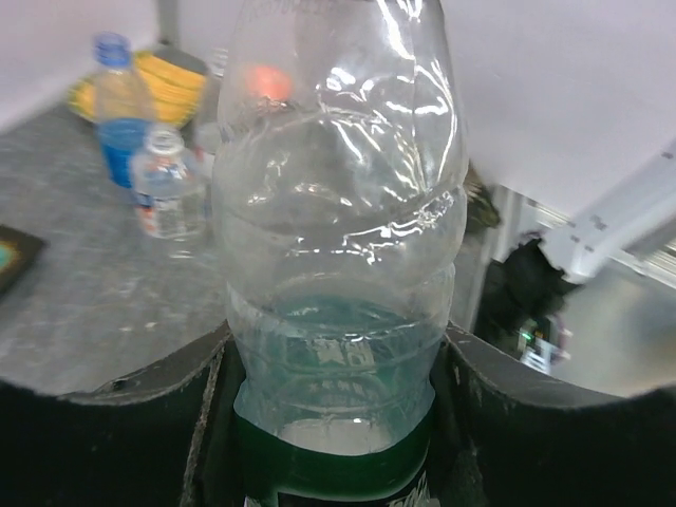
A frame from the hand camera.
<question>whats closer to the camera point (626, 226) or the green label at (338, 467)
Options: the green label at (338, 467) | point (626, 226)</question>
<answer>the green label at (338, 467)</answer>
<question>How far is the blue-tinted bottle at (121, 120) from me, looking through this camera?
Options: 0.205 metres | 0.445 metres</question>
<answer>0.445 metres</answer>
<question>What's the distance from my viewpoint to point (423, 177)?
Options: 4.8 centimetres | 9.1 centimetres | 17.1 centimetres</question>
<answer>9.1 centimetres</answer>
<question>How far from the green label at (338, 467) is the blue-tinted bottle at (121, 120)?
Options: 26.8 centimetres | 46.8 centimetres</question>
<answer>46.8 centimetres</answer>
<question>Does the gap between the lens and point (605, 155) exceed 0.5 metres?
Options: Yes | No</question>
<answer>Yes</answer>
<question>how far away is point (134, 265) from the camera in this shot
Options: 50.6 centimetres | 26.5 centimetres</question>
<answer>50.6 centimetres</answer>
